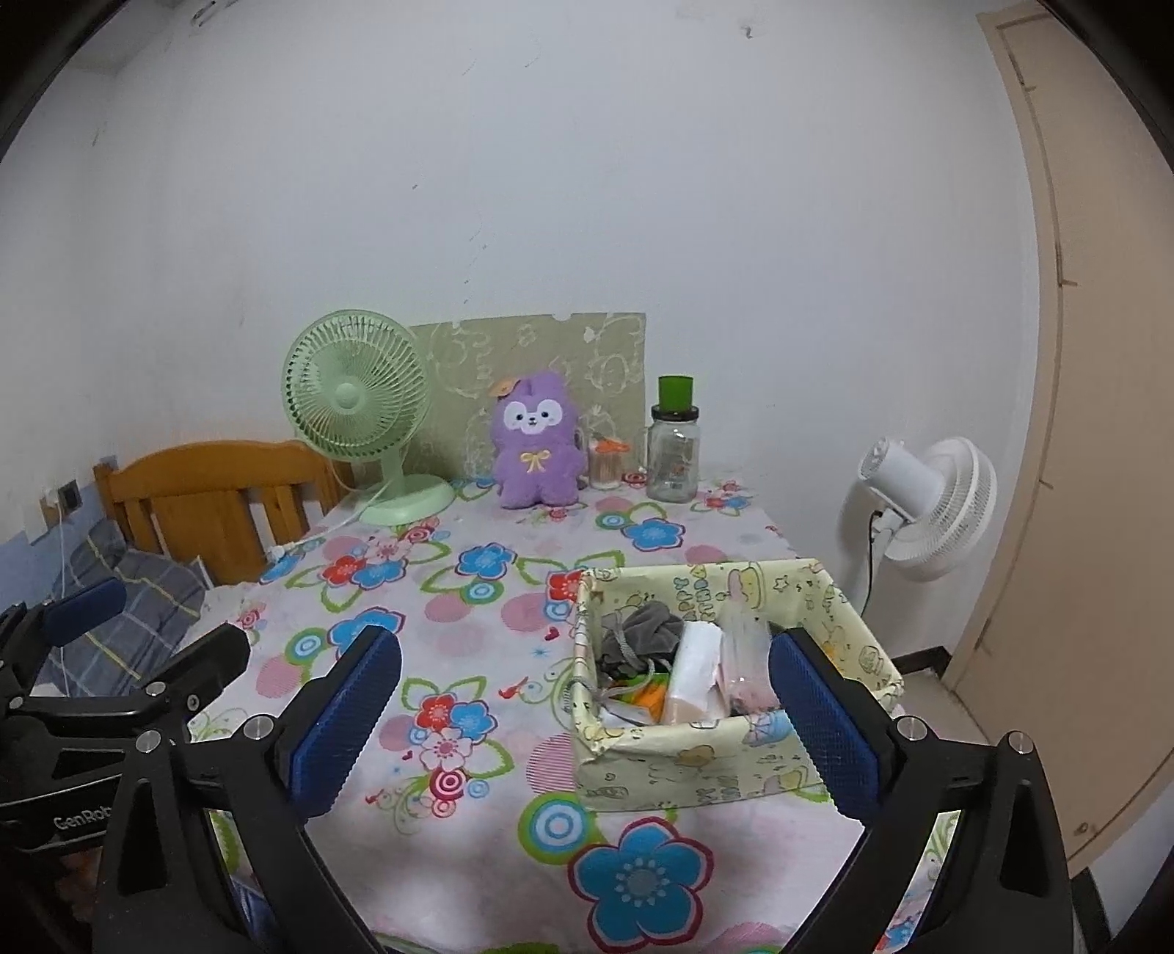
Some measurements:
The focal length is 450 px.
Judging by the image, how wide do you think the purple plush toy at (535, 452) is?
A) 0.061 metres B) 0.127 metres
B
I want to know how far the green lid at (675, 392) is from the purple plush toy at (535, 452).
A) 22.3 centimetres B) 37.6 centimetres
A
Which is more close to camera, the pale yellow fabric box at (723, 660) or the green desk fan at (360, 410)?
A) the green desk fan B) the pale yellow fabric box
B
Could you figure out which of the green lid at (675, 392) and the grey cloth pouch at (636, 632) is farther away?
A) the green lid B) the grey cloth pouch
A
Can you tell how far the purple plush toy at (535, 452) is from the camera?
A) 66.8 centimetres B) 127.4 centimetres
A
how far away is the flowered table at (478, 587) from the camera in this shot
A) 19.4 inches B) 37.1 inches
A
